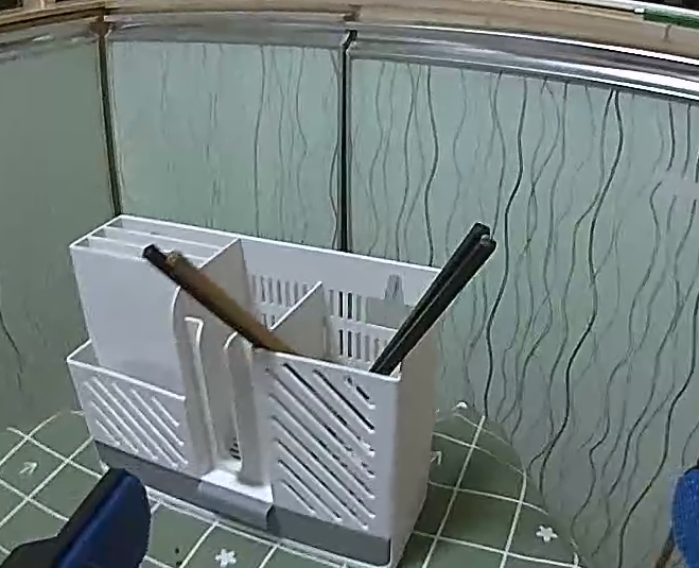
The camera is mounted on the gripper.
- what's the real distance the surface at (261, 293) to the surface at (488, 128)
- Roughly 11.8 inches.
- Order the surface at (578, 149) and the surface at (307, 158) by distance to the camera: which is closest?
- The surface at (578, 149).
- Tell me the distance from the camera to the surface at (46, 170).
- Roughly 35.0 inches.
